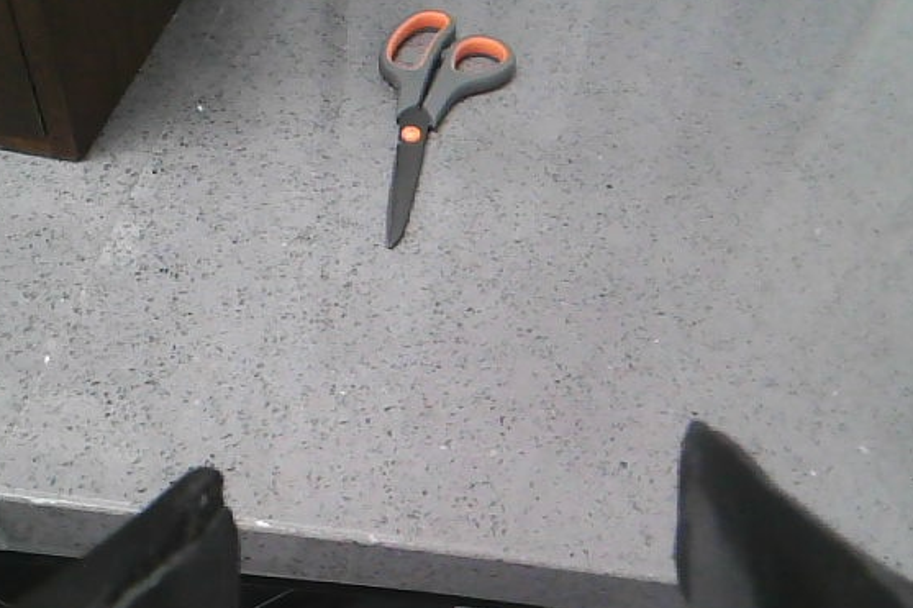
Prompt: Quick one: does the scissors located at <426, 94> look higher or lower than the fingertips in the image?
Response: higher

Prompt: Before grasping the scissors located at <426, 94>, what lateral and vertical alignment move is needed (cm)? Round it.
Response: 2 cm left / 2 cm up

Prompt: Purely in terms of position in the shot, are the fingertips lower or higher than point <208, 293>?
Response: lower

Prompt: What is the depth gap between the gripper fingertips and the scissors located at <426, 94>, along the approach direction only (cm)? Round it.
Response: 37 cm

